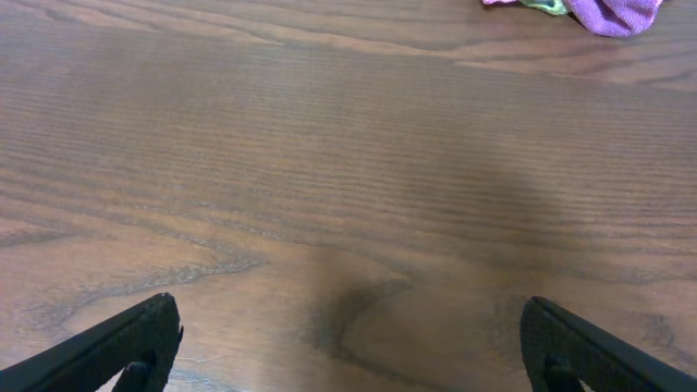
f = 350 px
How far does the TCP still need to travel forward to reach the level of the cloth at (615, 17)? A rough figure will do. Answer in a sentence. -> The forward distance from the fingertips along the gripper's axis to the cloth at (615, 17) is 10 in.
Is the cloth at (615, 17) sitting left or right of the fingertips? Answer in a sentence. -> With the gripper as reference, the cloth at (615, 17) sits to the right.
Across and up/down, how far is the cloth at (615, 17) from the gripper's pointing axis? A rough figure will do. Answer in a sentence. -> To center the cloth at (615, 17) on the tool axis, the gripper moves 9 in to the right and 3 in up.
